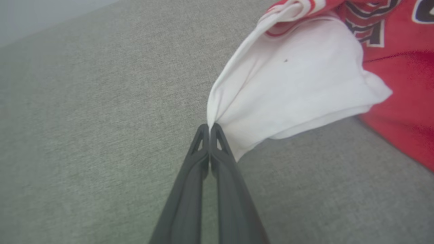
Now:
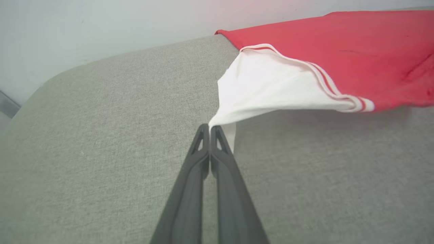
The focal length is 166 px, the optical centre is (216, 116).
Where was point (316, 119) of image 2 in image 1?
[266, 191]
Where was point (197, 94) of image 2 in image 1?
[83, 140]
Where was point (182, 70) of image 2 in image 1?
[69, 85]
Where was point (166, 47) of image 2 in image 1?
[60, 31]
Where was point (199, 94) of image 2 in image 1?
[87, 141]
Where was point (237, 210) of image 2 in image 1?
on the gripper
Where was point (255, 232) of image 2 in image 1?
on the gripper
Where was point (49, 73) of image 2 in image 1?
out of view
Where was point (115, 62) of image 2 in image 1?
out of view
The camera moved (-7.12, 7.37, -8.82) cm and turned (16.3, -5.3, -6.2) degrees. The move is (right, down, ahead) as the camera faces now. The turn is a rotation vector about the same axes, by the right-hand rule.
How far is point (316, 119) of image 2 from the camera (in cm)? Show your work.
In image 1: (266, 191)
Lens distortion: small
Corrected for the turn = (266, 191) rotated by (-16.3, 5.3, 6.2) degrees = (282, 270)
Shift in y = 270 - 119 = 151 px
Pixels from centre = 270 - 116 = 154 px
Depth = (focal length · move down - pixels from centre · move ahead) / shift = (166 · 7.37 - 154 · (-8.82)) / 151 = (1223.42 - (-1358.28)) / 151 = 2581.7 / 151 = 17.1 cm
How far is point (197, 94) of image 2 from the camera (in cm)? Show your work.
In image 1: (83, 140)
Lens distortion: small
Corrected for the turn = (83, 140) rotated by (-16.3, 5.3, 6.2) degrees = (94, 174)
Shift in x = 94 - 197 = -103 px
Pixels from centre = 94 - 216 = -122 px
Depth = (focal length · move right - pixels from centre · move ahead) / shift = (166 · (-7.12) - (-122) · (-8.82)) / (-103) = (-1181.92 - 1076.04) / (-103) = -2257.96 / (-103) = 21.9 cm
